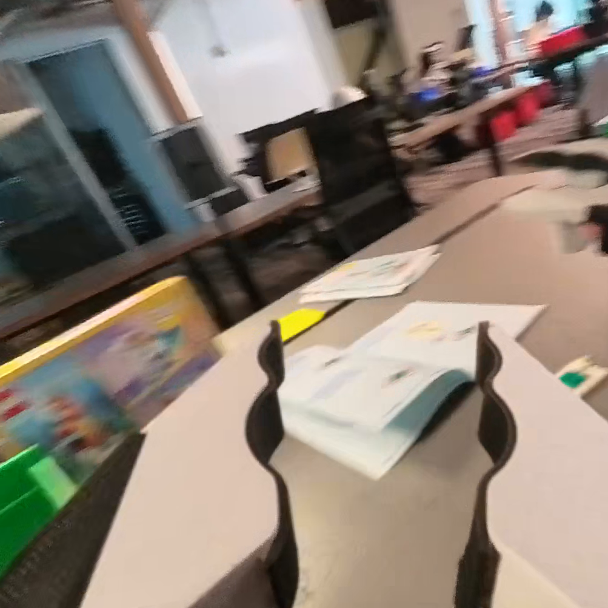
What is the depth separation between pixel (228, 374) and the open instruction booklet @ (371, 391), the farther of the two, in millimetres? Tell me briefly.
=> Around 251 mm deeper.
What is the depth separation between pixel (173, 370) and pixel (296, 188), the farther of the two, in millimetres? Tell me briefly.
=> Around 2543 mm deeper.
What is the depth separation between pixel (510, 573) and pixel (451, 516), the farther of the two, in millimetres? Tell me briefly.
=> Around 210 mm deeper.
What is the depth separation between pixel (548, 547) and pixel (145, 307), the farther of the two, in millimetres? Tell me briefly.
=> Around 406 mm deeper.
